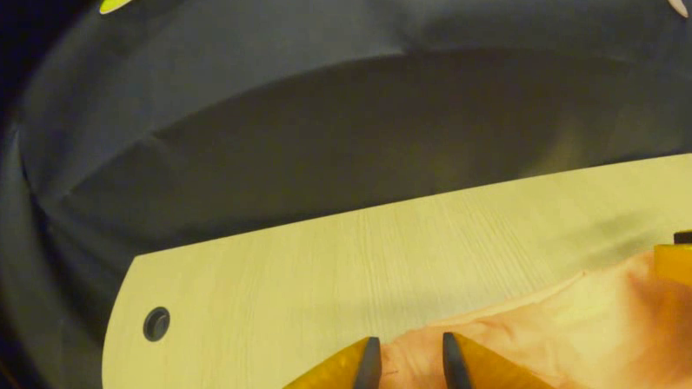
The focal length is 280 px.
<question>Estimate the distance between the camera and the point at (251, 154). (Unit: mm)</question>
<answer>311</answer>
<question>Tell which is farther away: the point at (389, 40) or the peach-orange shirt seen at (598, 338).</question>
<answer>point at (389, 40)</answer>
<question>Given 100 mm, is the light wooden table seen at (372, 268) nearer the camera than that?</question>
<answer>No.</answer>
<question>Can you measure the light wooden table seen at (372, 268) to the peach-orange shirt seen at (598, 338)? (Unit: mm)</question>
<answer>232</answer>
